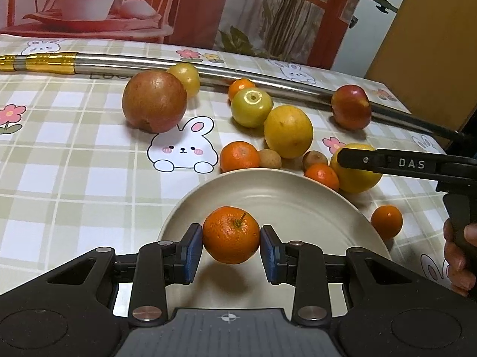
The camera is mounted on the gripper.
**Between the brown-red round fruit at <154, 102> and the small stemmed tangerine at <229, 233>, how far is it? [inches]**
6.1 inches

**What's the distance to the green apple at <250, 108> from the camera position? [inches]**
12.1 inches

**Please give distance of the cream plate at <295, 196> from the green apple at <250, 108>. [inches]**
4.5 inches

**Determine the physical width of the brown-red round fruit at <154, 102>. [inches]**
2.5 inches

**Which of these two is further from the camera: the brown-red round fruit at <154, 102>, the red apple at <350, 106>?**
the red apple

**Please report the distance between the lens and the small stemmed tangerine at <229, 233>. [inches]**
5.7 inches

